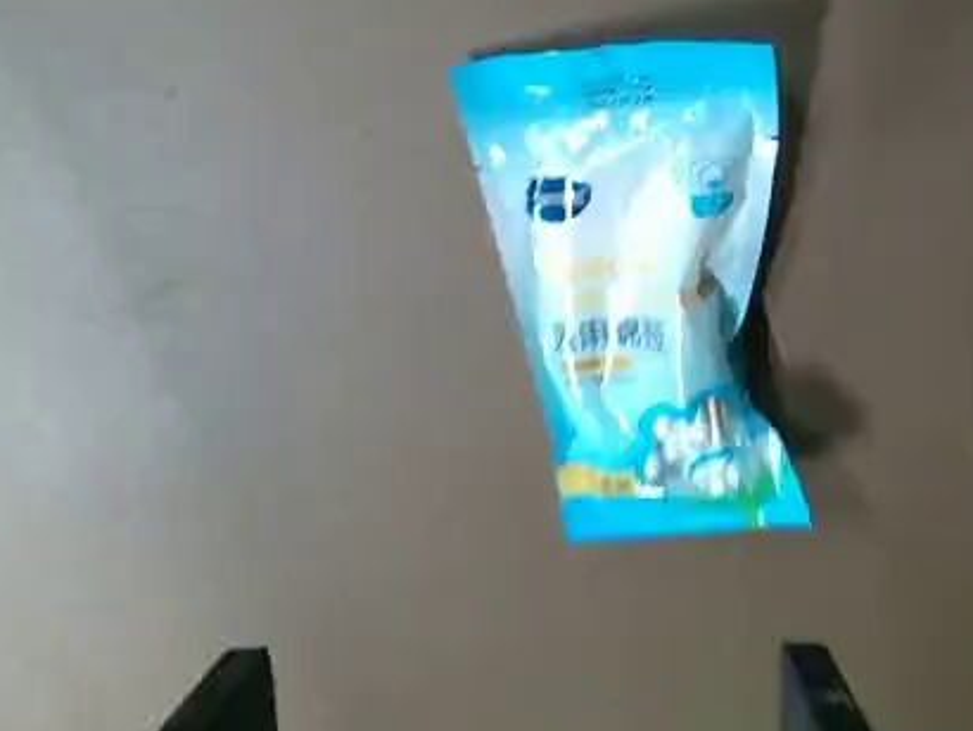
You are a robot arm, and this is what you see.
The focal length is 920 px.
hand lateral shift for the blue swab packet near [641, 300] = 2.6 centimeters right.
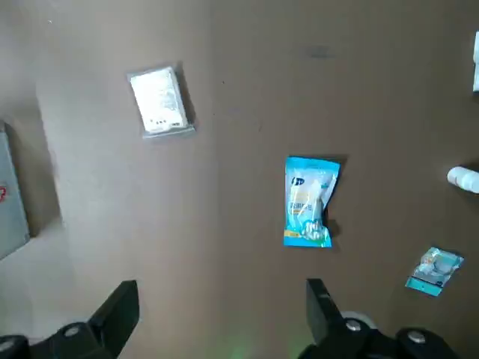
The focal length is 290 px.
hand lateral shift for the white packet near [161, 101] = 12.4 centimeters left.
